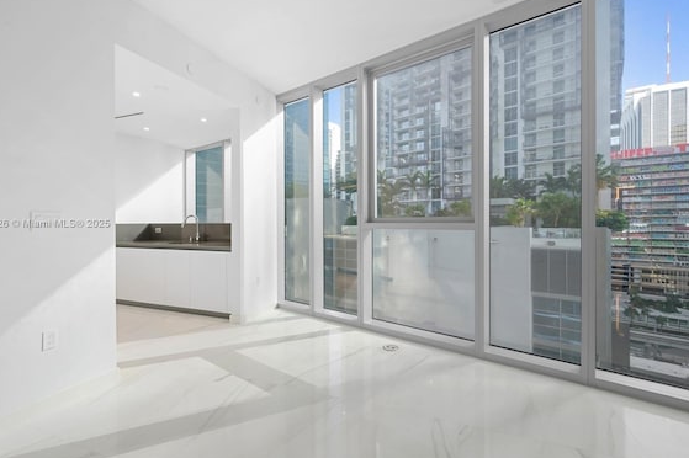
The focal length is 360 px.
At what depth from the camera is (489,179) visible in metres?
2.81

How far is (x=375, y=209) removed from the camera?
3592 mm

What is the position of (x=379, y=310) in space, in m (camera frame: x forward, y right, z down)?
(3.63, 0.35, 0.83)

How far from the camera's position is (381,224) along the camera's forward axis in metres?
3.45

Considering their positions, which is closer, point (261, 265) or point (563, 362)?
point (563, 362)

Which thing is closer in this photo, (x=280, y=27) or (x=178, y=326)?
(x=280, y=27)

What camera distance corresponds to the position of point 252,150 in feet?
12.9

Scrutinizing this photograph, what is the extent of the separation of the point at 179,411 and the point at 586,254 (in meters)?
2.66

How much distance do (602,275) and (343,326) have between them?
2260mm

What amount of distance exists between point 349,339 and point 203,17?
2913 mm

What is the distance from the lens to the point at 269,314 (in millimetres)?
4081

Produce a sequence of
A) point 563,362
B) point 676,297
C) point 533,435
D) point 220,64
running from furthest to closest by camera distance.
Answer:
1. point 220,64
2. point 563,362
3. point 676,297
4. point 533,435

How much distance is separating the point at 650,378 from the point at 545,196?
4.26 feet

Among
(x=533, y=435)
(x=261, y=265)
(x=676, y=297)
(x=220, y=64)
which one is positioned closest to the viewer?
(x=533, y=435)

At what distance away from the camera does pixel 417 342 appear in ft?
10.4

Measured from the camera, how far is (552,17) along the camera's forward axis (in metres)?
2.52

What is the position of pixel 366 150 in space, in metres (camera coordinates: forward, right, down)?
(3.54, 0.22, -0.78)

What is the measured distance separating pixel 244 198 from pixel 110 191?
58.3 inches

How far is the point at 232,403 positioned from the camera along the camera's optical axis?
2118 mm

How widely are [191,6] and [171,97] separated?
1104mm

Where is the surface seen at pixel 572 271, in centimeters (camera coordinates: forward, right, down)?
(246, 157, 29)

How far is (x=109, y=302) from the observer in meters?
2.45

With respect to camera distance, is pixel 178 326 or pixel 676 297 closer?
pixel 676 297
